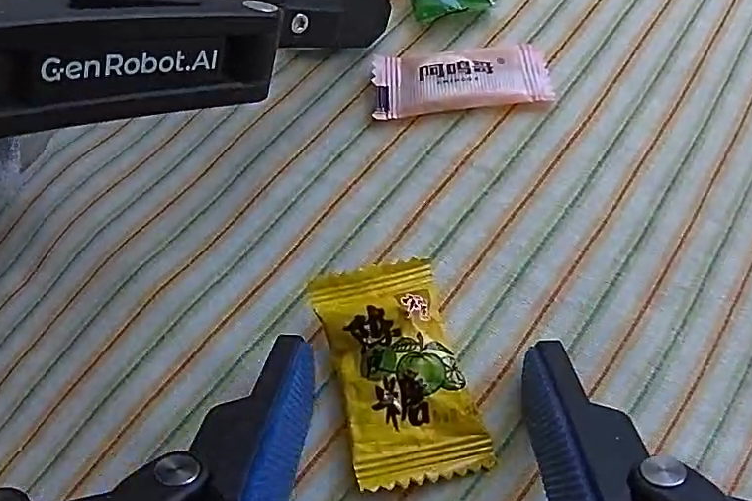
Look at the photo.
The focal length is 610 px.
- Tell me if the yellow candy wrapper would slide into a 0.05m opening without touching the sides. Return JSON.
- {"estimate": true}
